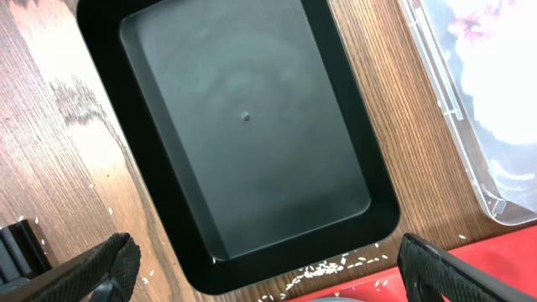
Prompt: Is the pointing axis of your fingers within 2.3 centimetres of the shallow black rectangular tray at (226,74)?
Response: no

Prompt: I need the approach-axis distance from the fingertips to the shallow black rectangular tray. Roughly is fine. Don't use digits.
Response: nineteen centimetres

